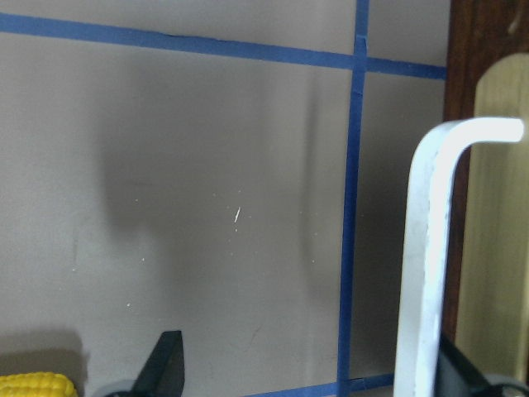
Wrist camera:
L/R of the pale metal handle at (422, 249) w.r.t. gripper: right
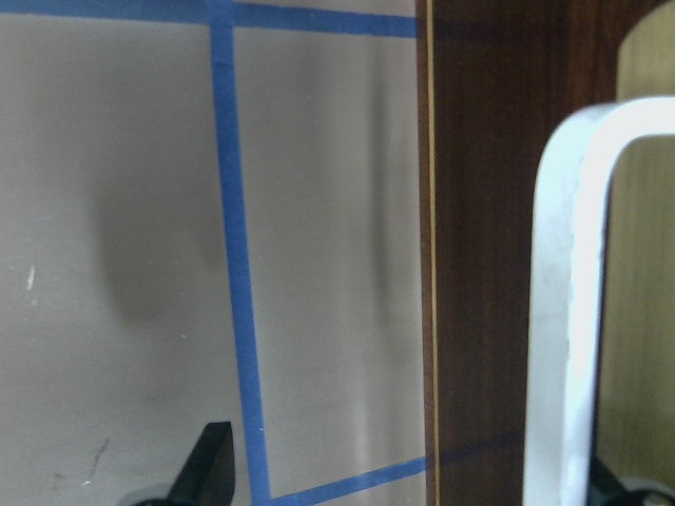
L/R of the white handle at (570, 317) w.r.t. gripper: right
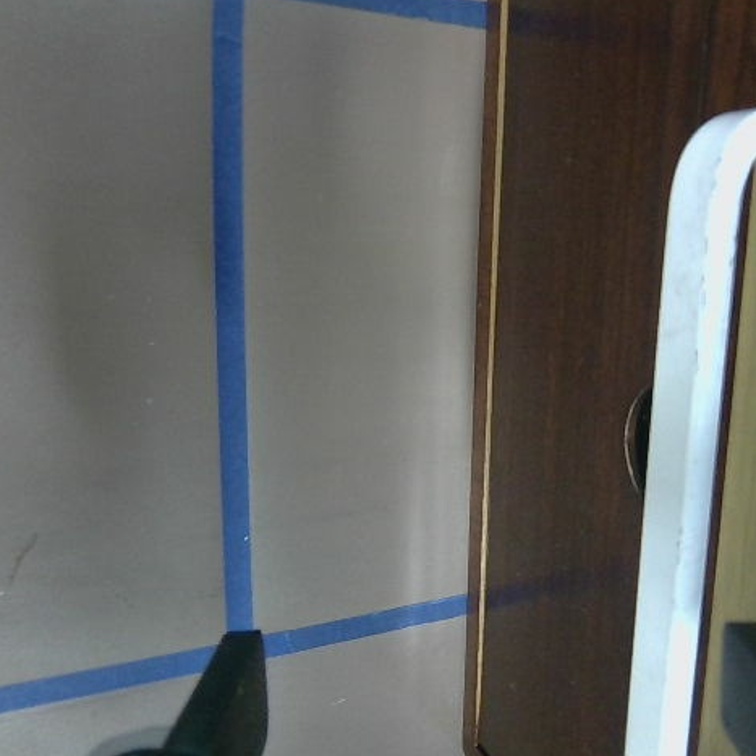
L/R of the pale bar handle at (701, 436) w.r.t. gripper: right
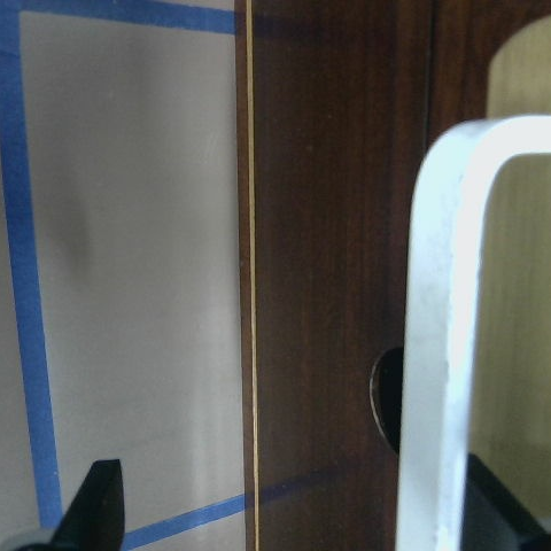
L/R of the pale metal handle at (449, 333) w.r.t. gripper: right
